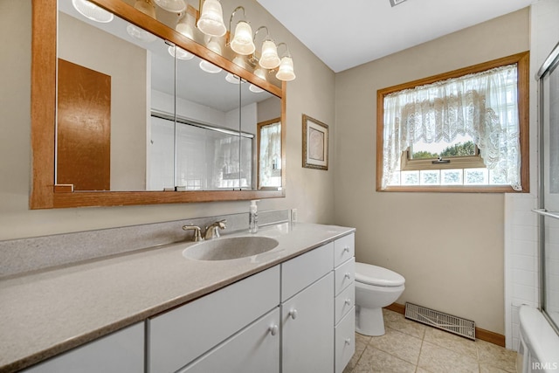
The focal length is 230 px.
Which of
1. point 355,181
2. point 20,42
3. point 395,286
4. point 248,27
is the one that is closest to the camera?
point 20,42

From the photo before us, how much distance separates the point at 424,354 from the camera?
1.57m

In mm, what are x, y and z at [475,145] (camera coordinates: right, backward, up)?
(1574, -1812, 330)

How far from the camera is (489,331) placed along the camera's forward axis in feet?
5.53

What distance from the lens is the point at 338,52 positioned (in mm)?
2133

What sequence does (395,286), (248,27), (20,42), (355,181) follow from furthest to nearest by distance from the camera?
(355,181) → (395,286) → (248,27) → (20,42)

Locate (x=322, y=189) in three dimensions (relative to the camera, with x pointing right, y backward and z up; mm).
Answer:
(438, -2289, -27)

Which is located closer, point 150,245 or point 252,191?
point 150,245

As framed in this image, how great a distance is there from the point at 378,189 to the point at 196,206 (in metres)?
1.70

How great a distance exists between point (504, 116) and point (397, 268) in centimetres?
145

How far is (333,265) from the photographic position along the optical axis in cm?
126

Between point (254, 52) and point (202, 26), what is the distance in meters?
0.47

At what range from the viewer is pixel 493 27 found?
1698 mm

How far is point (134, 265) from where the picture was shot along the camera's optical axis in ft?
2.51

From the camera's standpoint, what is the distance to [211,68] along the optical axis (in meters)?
1.27

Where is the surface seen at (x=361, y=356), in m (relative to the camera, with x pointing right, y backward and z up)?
(0.56, -1.55, -1.17)

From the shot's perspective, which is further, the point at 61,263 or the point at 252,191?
the point at 252,191

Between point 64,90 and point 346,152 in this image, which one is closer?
point 64,90

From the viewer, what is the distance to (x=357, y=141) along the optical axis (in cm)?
232

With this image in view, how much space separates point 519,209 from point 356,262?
1266 mm

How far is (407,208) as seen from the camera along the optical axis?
2.04 metres

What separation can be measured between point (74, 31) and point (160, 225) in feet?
2.62

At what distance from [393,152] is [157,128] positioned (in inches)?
76.2
